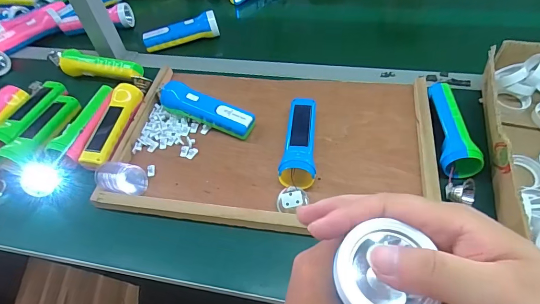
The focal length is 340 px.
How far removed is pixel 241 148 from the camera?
0.539m

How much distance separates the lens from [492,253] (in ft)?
0.525

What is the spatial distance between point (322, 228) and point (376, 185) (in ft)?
1.033

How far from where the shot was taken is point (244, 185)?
1.642 ft

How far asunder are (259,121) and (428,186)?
0.892 ft

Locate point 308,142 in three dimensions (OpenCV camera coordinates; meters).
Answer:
(0.055, -0.013, 0.495)

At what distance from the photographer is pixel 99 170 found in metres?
0.490

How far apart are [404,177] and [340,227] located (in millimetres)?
336

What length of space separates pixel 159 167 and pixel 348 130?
304 mm

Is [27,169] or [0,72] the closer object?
[27,169]

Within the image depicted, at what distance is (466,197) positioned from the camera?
1.538 feet

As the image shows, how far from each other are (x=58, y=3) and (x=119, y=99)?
0.454 metres

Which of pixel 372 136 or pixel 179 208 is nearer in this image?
pixel 179 208

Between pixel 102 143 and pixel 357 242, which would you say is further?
pixel 102 143

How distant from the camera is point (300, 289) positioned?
218 mm

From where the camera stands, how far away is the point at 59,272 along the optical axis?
2.760ft

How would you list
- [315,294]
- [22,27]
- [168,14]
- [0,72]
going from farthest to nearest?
[168,14] > [22,27] > [0,72] > [315,294]

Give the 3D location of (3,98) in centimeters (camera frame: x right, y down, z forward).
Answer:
(-46.9, -9.4, 60.5)

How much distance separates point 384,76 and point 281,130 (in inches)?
9.10

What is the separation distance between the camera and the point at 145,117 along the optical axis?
59.0 centimetres

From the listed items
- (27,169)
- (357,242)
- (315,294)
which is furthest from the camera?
(27,169)

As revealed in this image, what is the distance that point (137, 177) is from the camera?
19.94 inches

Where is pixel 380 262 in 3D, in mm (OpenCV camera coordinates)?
(54, 54, 168)
